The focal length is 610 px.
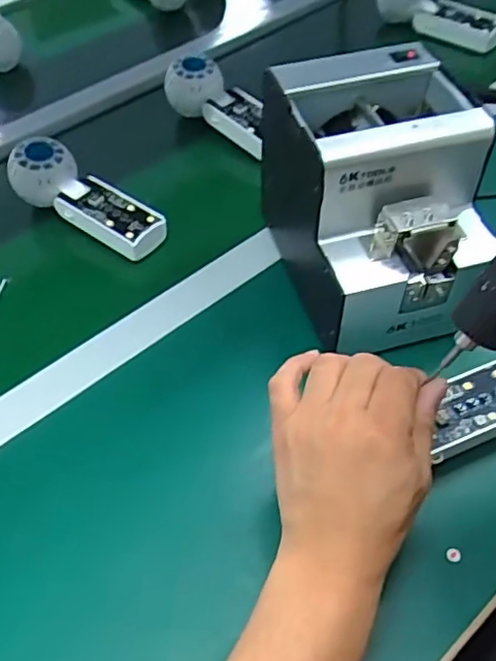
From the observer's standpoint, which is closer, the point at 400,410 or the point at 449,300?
the point at 400,410

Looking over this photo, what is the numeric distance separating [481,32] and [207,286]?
564 mm

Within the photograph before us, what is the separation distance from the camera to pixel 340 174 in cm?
41.1

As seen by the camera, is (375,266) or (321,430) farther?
(375,266)

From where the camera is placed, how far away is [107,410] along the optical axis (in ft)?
1.447

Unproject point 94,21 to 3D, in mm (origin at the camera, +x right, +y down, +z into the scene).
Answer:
(-238, -476, 972)

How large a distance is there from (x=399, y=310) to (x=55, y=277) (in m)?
0.363

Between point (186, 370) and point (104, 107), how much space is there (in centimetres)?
46.1

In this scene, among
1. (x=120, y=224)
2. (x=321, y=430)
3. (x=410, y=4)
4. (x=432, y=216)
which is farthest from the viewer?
(x=410, y=4)

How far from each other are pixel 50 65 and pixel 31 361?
0.442 metres

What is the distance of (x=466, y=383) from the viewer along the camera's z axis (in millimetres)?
435

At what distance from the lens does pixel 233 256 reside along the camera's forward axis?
55.4 centimetres

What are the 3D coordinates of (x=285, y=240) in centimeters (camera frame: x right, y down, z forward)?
(3.3, -8.0, 55.5)

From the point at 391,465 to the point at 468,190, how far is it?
0.816ft

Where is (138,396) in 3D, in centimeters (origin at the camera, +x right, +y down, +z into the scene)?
(-8.1, 4.9, 45.0)

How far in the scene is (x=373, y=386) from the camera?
1.069ft

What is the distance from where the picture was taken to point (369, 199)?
0.433 metres

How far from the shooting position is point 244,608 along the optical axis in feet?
1.183

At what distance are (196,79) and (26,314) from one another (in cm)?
31.2

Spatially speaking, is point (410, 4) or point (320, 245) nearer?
point (320, 245)

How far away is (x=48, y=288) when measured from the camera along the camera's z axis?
63.6 centimetres

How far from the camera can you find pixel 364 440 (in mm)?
301

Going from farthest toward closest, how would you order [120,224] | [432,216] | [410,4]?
[410,4] → [120,224] → [432,216]
